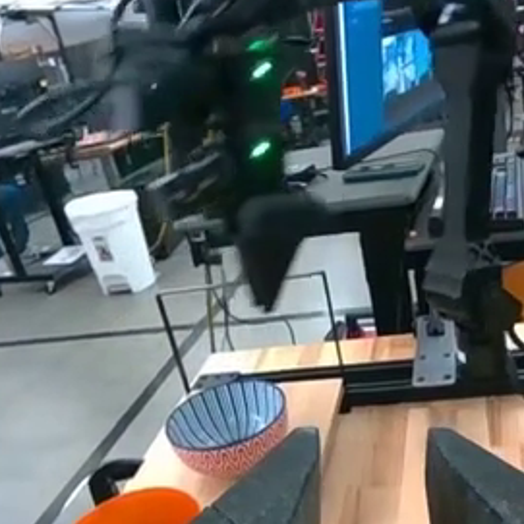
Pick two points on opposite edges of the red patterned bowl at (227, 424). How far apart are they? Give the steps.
True size ≈ 11.7 cm
Edge pixels: (184, 462), (275, 384)
Size in pixels = √((275 − 184)² + (462 − 384)²) = 120 px
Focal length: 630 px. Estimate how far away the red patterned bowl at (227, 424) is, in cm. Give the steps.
Distance from the camera = focal length × true size / size in pixels = 630 × 11.7 / 120 = 61.4 cm
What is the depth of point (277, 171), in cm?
50.5
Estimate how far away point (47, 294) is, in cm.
449.8
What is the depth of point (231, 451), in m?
0.575
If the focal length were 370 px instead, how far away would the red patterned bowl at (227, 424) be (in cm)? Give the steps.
Distance from the camera = focal length × true size / size in pixels = 370 × 11.7 / 120 = 36.1 cm
